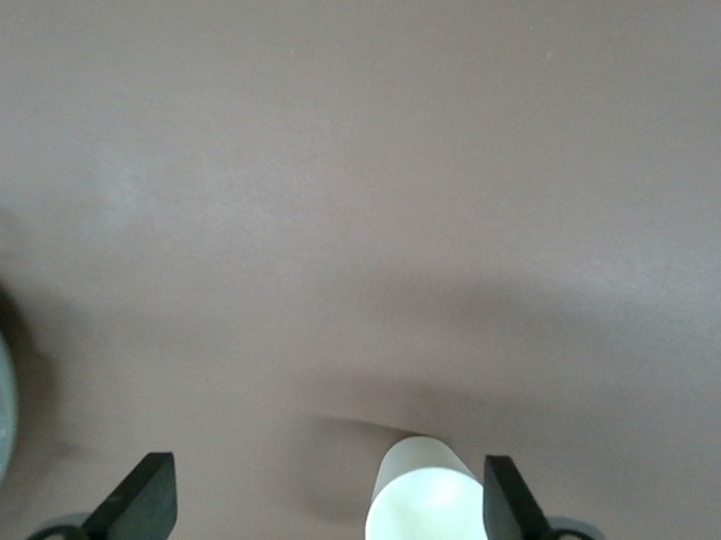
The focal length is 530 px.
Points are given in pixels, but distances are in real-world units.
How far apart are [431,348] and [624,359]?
0.138 metres

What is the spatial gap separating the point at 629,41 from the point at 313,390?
1.071 feet

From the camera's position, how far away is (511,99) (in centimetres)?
36.2

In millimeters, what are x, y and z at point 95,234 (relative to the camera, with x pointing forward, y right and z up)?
(364, -185, 25)

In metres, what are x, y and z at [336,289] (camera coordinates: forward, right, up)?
(0.366, -0.016, -0.014)

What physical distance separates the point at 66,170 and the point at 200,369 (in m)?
0.166

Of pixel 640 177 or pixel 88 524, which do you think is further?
pixel 640 177

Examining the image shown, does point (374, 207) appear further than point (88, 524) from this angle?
Yes

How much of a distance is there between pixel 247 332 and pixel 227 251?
0.191 feet

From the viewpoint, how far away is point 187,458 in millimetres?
369

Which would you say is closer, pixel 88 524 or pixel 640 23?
pixel 88 524

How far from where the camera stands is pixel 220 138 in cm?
36.2

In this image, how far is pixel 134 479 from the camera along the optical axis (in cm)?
13.2

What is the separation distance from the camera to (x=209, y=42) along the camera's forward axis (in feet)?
1.182

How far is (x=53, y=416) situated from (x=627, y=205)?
0.432m

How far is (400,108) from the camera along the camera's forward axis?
1.188 ft

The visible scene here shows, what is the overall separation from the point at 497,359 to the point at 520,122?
0.166 meters

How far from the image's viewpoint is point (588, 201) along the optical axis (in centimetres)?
36.4

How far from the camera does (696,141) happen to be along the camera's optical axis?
0.363 meters

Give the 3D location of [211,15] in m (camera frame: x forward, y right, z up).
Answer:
(0.360, -0.102, 0.173)

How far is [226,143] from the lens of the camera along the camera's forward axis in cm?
36.2
